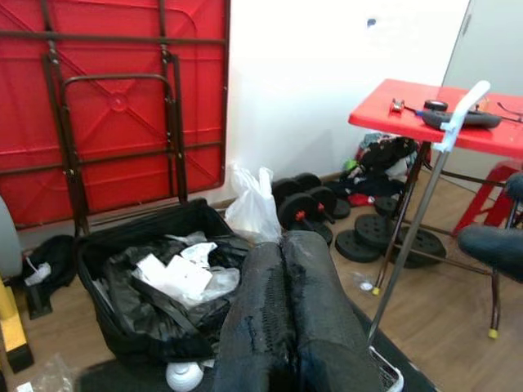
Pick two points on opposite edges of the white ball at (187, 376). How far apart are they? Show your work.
Physical size: about 10.2 cm
Opposite edges: (166, 377), (203, 376)
Apparent size = sqrt((203 - 166)^2 + (377 - 376)^2) = 37 px
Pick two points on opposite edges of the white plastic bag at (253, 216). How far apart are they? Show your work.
Physical size: about 29.8 cm
Opposite edges: (253, 176), (253, 241)
Apparent size = 241 - 176 = 65 px
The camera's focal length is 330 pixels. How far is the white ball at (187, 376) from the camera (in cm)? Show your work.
Depth = focal length * physical size / apparent size = 330 * 10.2 / 37 = 91.0 cm
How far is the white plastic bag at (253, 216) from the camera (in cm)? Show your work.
Depth = focal length * physical size / apparent size = 330 * 29.8 / 65 = 151.3 cm
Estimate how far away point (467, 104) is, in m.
0.758
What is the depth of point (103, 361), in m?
0.992
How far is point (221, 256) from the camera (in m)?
1.138
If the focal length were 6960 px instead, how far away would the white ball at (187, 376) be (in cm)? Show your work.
Depth = focal length * physical size / apparent size = 6960 * 10.2 / 37 = 1918.7 cm
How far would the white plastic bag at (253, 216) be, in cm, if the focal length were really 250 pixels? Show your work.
Depth = focal length * physical size / apparent size = 250 * 29.8 / 65 = 114.6 cm
